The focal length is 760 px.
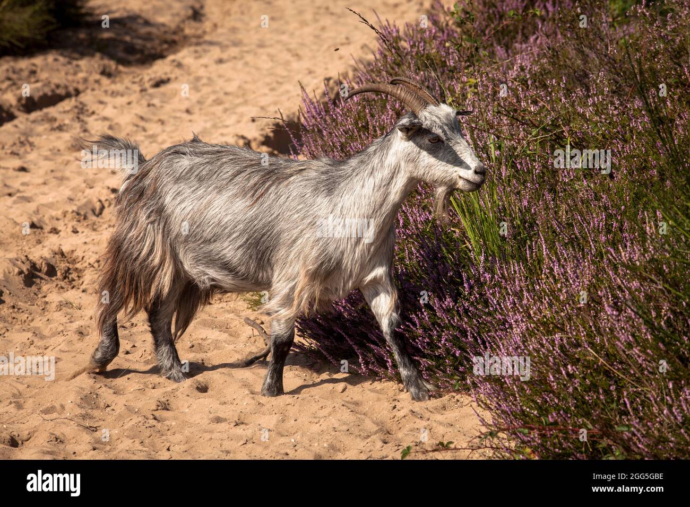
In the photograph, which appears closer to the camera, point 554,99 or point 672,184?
point 672,184

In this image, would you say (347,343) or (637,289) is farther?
(347,343)

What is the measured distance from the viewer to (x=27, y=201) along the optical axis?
7.39m

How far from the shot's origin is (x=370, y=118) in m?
6.23

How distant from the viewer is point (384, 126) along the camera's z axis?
621 cm

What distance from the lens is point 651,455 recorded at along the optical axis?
3281 mm

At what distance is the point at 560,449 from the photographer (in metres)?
3.55

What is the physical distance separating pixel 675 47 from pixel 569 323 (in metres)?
3.01

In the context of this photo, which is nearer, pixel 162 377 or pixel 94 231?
pixel 162 377

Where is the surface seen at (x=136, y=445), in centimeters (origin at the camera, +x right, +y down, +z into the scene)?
(-116, 107, 421)

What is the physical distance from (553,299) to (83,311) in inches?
150

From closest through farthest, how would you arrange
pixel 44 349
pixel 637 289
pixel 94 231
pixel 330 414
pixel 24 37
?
pixel 637 289 → pixel 330 414 → pixel 44 349 → pixel 94 231 → pixel 24 37

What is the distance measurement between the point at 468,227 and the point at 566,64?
2.45m

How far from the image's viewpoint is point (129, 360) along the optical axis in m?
5.44

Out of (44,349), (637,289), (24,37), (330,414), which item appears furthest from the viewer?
(24,37)

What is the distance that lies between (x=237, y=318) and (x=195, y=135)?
1.55m

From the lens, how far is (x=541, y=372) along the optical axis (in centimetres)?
382

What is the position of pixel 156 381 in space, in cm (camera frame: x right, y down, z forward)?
(-127, 86, 511)

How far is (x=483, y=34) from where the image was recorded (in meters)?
8.09

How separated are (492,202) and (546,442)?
167 centimetres

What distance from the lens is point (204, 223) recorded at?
4816 mm

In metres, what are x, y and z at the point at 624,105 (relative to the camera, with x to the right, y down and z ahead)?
(2.04, -1.08, 5.53)
